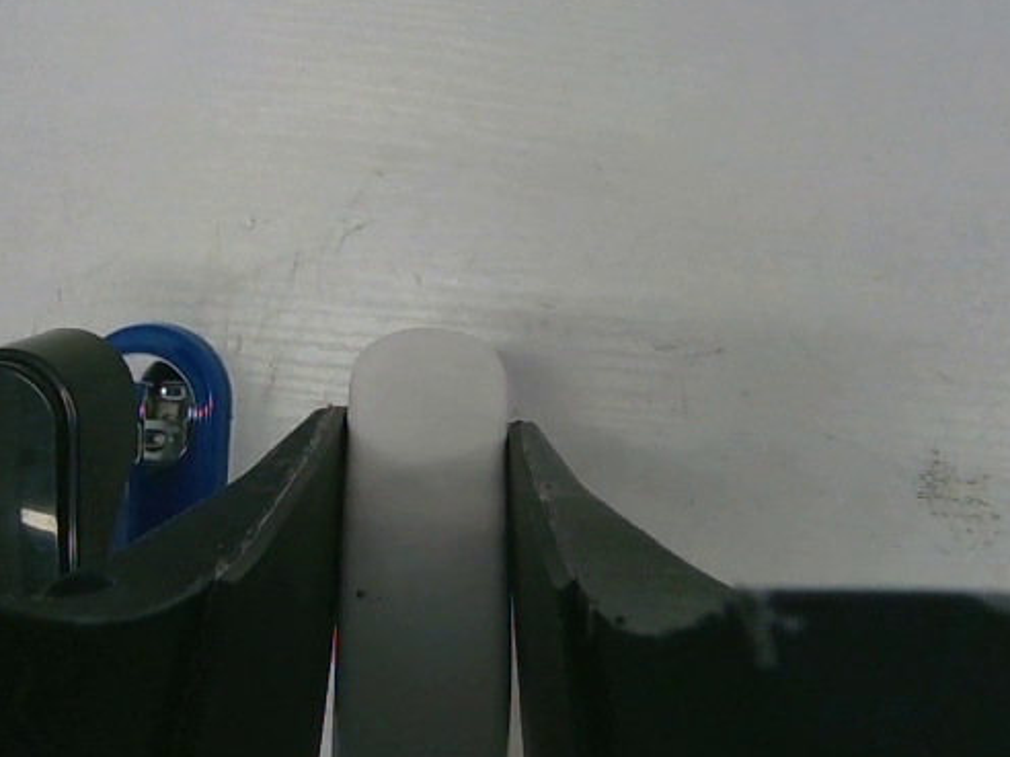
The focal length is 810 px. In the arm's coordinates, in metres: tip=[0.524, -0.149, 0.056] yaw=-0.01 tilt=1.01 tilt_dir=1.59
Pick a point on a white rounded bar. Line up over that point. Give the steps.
White rounded bar: at (428, 520)
Spot straight below the gripper: (426, 436)
Gap right in the image ~ 0.002 m
Gap up in the image ~ -0.013 m
Image right, in the arm's axes = (cos(yaw), sin(yaw)) = (cos(-0.01), sin(-0.01)) = (1.000, -0.010)
Image up, in the arm's axes = (-sin(yaw), cos(yaw)) = (0.010, 1.000)
Move = gap right * image right + gap up * image up = 0.002 * (1.000, -0.010) + (-0.013) * (0.010, 1.000) = (0.002, -0.013) m
Target = tip + move = (0.524, -0.149) + (0.002, -0.013) = (0.526, -0.162) m
Distance to move = sqrt(0.002**2 + (-0.013)**2) = 0.013 m
Lined up to begin with (within 0.02 m)? 0.013 < 0.02, so yes
